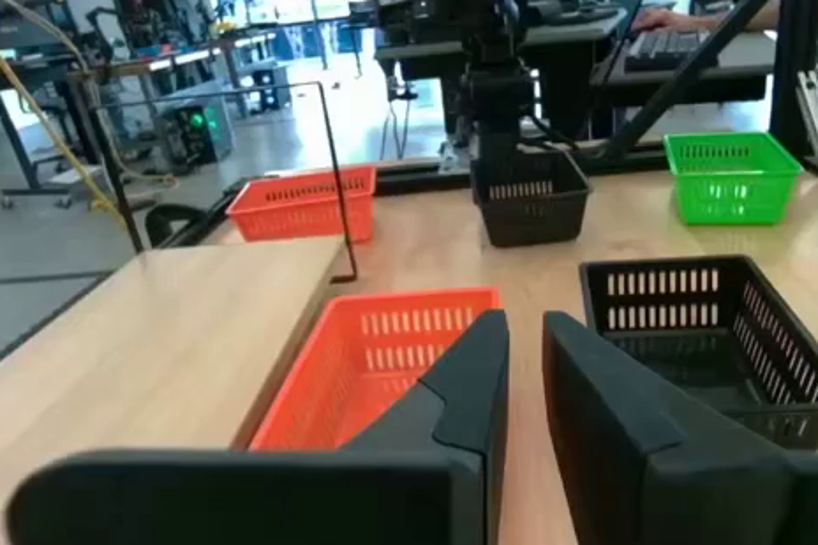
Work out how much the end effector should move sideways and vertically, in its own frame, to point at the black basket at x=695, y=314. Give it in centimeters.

right: 15.6 centimeters, down: 13.5 centimeters

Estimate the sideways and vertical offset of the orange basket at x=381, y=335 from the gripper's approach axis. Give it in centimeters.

left: 7.0 centimeters, down: 14.1 centimeters

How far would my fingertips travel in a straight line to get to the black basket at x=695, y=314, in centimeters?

34.5 centimeters

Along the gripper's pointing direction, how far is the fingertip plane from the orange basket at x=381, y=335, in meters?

0.255 meters

